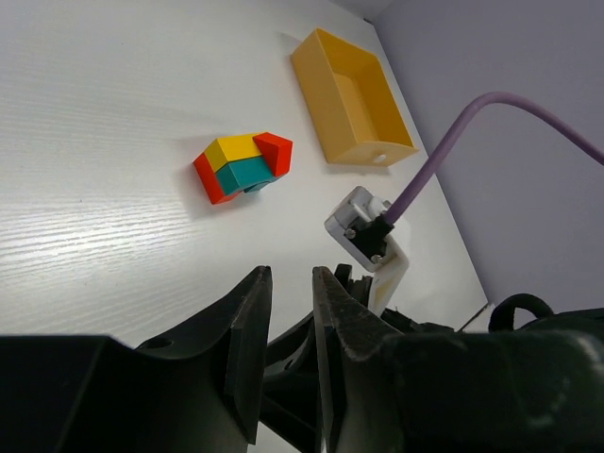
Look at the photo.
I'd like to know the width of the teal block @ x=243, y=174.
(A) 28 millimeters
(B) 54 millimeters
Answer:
A
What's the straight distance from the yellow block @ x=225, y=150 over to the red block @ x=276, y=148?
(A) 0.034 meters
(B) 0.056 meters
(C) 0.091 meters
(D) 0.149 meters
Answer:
B
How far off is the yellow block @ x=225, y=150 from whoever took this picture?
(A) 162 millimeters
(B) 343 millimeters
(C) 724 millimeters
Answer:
B
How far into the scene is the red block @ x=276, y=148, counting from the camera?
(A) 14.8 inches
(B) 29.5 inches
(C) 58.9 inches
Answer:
A
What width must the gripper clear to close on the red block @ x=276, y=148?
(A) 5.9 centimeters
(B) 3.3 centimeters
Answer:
B
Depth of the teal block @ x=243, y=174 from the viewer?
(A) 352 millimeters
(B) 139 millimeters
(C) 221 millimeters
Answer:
A
